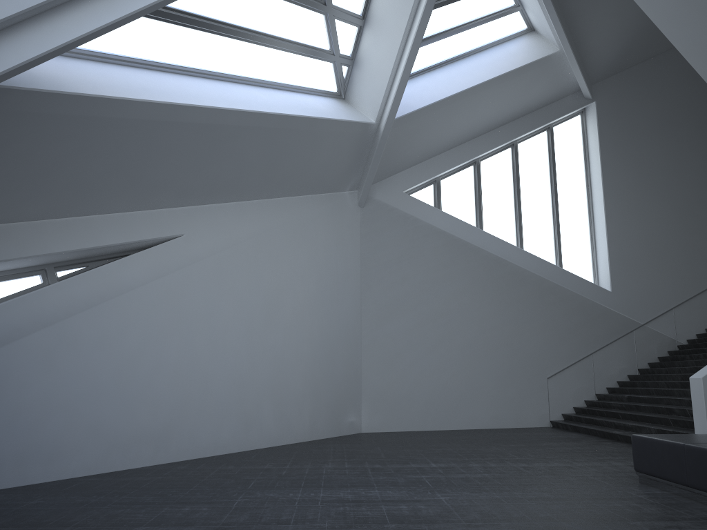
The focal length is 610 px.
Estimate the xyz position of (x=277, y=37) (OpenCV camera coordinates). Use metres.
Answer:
(-1.38, -4.12, 11.10)

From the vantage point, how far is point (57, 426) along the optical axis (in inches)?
310

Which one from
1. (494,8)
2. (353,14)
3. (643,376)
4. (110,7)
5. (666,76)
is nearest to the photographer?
(110,7)

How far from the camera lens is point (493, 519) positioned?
18.1 feet

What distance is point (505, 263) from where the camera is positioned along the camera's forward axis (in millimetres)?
16653

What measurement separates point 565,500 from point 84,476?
6030 mm

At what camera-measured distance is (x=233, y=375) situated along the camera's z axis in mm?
10853

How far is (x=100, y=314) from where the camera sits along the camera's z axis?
28.2 feet

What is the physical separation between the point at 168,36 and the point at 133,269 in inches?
141

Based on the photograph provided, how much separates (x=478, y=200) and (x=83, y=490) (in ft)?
42.6

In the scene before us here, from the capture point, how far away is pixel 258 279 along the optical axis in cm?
1174

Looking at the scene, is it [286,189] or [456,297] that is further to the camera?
[456,297]

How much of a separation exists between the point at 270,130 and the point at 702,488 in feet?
27.4

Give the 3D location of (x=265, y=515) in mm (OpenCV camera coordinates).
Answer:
(-826, 2349, 5746)

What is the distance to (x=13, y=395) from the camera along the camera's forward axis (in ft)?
24.3

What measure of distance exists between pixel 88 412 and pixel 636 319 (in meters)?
15.0

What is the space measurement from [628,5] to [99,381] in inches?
632

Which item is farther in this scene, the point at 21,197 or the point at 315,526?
the point at 21,197

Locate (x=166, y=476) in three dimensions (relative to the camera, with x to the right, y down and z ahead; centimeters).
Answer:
(-247, 279, 808)

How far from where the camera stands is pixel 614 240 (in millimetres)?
17930

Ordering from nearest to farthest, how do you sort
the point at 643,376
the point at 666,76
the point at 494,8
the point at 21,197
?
the point at 21,197 → the point at 494,8 → the point at 643,376 → the point at 666,76

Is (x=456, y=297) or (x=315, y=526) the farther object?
(x=456, y=297)

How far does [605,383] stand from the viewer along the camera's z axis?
17.0 meters
